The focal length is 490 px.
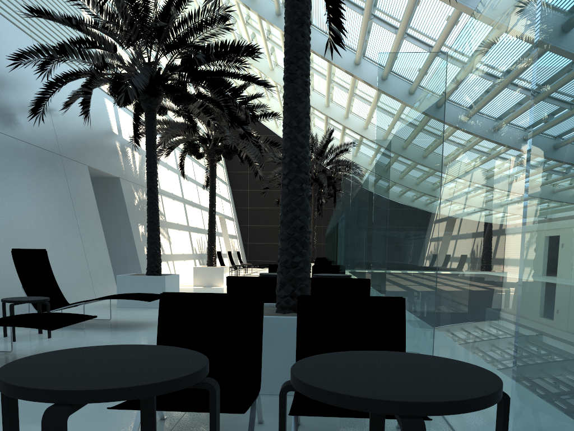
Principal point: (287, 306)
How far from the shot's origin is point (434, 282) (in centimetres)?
380

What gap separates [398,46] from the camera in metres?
12.7

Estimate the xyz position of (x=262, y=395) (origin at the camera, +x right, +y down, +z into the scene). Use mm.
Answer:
(-203, 722, 3977)

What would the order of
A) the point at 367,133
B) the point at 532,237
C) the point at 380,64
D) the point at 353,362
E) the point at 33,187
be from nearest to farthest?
the point at 532,237, the point at 353,362, the point at 380,64, the point at 33,187, the point at 367,133

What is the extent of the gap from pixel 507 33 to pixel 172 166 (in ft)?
62.4

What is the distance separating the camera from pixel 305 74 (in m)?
4.22

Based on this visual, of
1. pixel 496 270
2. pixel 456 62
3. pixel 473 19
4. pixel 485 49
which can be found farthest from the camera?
pixel 456 62

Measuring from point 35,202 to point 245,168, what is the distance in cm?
2599

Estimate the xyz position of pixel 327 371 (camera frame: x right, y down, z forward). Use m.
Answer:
(0.13, 0.21, 1.61)

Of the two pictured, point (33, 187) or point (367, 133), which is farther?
point (367, 133)

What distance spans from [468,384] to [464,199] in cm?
196

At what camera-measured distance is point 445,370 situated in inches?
65.4

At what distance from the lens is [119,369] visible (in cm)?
160

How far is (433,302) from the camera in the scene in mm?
3818

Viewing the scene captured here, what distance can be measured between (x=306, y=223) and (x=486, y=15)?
2038 millimetres

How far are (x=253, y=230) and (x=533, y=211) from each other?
34168mm

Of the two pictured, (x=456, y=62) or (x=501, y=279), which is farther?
(x=456, y=62)

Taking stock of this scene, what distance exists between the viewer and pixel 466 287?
9.93 ft

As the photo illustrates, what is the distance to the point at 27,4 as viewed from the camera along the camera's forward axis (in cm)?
1070

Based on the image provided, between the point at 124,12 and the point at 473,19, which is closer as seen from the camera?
the point at 473,19

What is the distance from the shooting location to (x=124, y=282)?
9.81m

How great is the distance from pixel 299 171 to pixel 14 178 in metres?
6.98

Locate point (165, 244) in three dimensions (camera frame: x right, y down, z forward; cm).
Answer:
(-423, -215, 1696)
